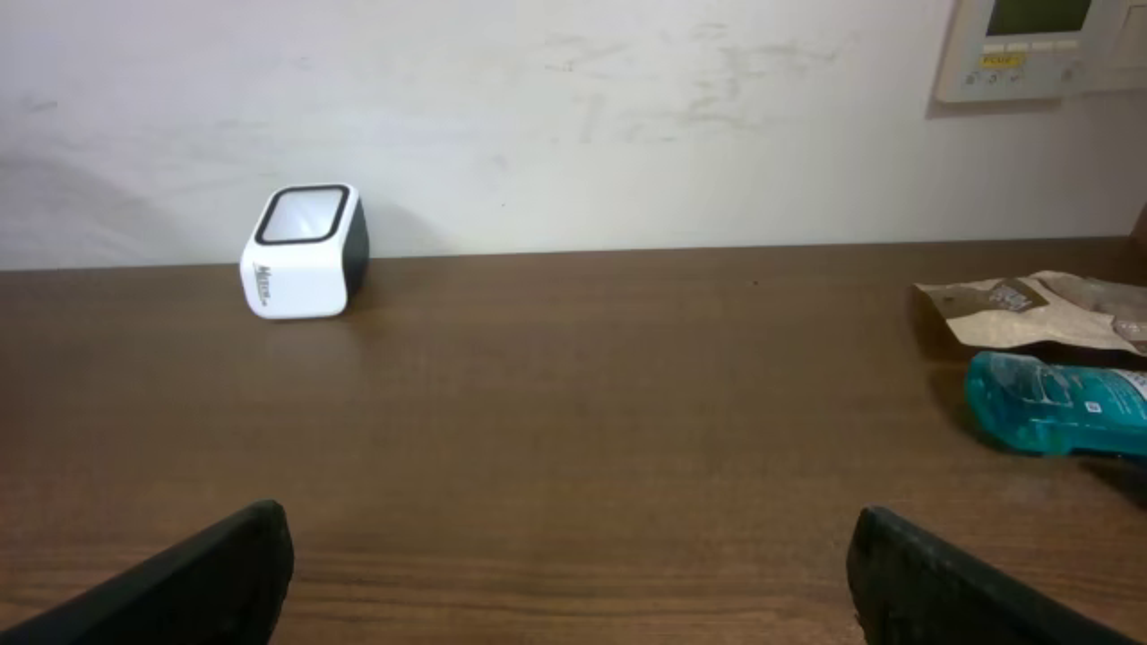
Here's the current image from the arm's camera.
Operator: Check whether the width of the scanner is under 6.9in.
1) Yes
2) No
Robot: 1)
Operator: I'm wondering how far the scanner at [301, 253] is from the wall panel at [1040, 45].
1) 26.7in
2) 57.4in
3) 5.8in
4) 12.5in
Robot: 1)
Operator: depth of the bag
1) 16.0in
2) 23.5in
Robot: 1)
